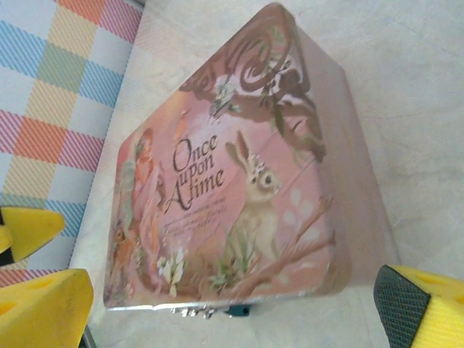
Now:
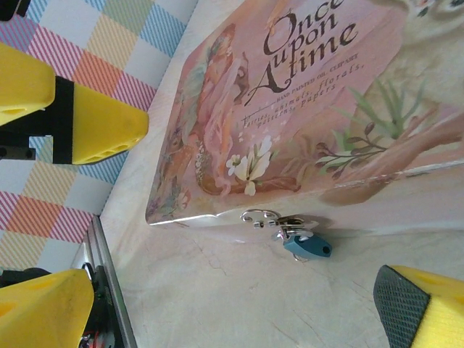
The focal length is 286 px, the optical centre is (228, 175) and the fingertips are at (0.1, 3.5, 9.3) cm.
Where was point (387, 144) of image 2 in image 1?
[241, 276]
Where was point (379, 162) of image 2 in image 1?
[238, 288]
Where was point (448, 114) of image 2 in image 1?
[266, 262]
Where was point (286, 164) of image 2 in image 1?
[192, 275]
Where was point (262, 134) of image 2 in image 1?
[177, 244]
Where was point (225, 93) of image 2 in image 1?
[151, 197]
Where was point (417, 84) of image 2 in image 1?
[253, 235]
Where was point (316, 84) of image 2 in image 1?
[205, 213]
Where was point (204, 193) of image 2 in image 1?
[144, 288]
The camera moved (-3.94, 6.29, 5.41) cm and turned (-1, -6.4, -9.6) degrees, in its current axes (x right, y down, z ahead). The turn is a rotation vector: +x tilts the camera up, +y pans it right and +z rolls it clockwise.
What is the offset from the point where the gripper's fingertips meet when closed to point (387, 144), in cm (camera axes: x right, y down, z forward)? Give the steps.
Same point in image 1: (241, 276)
Lens distortion: small
Corrected for the turn = (241, 276) rotated by (1, 6.4, 9.6) degrees = (256, 275)
Disparity in x = 256 - 387 = -131 px
Pixels from centre = 256 - 228 = 28 px
Depth = (focal length * move right - pixels from centre * move ahead) / disparity = (286 * (-3.94) - 28 * 5.41) / (-131) = (-1126.84 - 151.48) / (-131) = -1278.32 / (-131) = 9.8 cm
Right of the camera = (x - centre x) * depth / focal length = (387 - 228) * 9.8 / 286 = 5.4 cm
Down from the camera = (y - centre y) * depth / focal length = (144 - 175) * 9.8 / 286 = -1.1 cm
Offset = (right, down, depth) - fingertips = (5.4, -1.1, 9.8) - (0.1, 3.5, 9.3) = (5.3, -4.6, 0.5) cm
Between the fingers? no
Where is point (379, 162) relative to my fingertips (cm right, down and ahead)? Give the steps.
Same point in image 1: (238, 288)
Lens distortion: small
Corrected for the turn = (238, 288) rotated by (1, 6.4, 9.6) degrees = (251, 286)
Disparity in x = 251 - 379 = -128 px
Pixels from centre = 251 - 228 = 23 px
Depth = (focal length * move right - pixels from centre * move ahead) / disparity = (286 * (-3.94) - 23 * 5.41) / (-128) = (-1126.84 - 124.43) / (-128) = -1251.27 / (-128) = 9.8 cm
Right of the camera = (x - centre x) * depth / focal length = (379 - 228) * 9.8 / 286 = 5.2 cm
Down from the camera = (y - centre y) * depth / focal length = (162 - 175) * 9.8 / 286 = -0.4 cm
Offset = (right, down, depth) - fingertips = (5.2, -0.4, 9.8) - (0.1, 3.5, 9.3) = (5.1, -3.9, 0.5) cm
Between the fingers? no
